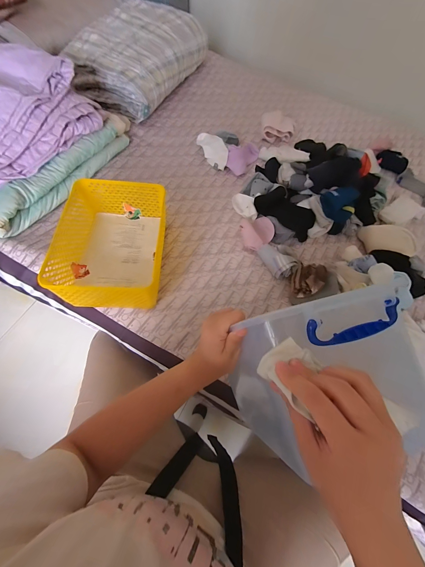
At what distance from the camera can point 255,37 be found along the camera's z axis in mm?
1343

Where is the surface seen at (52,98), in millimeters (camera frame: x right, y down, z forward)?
(-401, -463, 589)

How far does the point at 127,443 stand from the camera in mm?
312

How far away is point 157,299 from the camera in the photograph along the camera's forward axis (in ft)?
1.782

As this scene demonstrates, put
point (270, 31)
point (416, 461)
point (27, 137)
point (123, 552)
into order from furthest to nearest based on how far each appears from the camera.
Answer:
1. point (270, 31)
2. point (27, 137)
3. point (416, 461)
4. point (123, 552)

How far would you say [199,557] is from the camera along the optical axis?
0.236 meters

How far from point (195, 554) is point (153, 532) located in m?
0.049

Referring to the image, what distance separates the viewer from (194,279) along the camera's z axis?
0.579m

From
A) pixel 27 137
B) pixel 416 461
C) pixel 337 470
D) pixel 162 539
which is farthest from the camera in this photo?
pixel 27 137

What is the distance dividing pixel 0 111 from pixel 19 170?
132 millimetres

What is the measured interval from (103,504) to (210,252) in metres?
0.494

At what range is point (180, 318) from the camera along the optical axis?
53.3 cm

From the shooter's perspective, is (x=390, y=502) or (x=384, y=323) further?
(x=384, y=323)

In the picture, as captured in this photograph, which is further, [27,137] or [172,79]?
[172,79]

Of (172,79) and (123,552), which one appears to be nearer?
(123,552)

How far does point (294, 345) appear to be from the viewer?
234 millimetres

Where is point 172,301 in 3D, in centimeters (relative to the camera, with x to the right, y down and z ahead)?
(-9.4, 4.3, 54.8)

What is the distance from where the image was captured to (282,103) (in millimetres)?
872

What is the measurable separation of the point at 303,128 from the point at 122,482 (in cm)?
108.3

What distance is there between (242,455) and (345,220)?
839 millimetres

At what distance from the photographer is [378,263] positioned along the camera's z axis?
1.637ft

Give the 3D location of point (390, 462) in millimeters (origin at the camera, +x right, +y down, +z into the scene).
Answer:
(129, 130, 172)

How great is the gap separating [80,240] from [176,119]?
541mm
